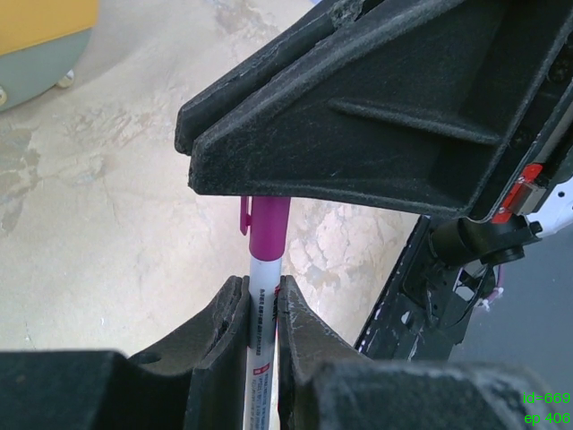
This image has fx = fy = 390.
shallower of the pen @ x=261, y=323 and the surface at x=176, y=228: pen @ x=261, y=323
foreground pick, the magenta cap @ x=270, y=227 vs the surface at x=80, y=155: magenta cap @ x=270, y=227
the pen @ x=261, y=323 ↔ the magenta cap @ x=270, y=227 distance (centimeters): 3.4
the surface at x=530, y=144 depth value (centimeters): 9.9
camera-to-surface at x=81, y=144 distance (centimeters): 42.4
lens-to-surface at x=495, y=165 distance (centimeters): 10.6
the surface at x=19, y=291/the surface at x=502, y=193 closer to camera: surface at x=502, y=193
